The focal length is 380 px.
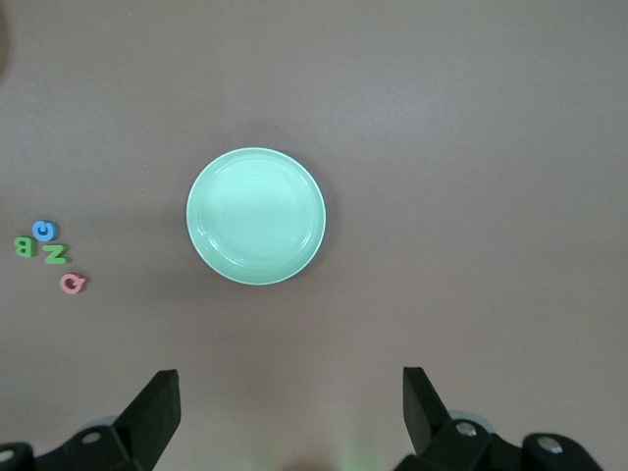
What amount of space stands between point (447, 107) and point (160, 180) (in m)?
0.424

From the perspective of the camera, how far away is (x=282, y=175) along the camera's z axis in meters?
0.546

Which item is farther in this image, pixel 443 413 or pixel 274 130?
pixel 274 130

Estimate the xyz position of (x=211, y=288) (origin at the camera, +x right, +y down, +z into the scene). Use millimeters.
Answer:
(-162, 80, 588)

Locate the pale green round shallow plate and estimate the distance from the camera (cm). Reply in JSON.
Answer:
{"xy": [256, 215], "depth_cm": 55.9}

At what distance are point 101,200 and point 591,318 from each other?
0.774 metres

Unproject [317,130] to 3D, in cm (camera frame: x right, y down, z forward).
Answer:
(0.2, -15.1, 53.7)

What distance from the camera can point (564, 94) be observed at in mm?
523

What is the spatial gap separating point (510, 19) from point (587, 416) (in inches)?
24.98

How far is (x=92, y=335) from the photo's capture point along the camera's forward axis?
607 millimetres

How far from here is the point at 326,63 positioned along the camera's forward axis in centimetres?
51.8

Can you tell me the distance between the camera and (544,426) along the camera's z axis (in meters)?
0.633

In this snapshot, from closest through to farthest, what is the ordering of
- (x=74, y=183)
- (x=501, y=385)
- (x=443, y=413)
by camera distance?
1. (x=443, y=413)
2. (x=74, y=183)
3. (x=501, y=385)

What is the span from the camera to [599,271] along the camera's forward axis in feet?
1.887

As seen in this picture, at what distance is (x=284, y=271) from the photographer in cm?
56.4

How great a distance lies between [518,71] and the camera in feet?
1.695

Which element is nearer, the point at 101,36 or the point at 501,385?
the point at 101,36

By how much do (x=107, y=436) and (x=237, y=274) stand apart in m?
0.464
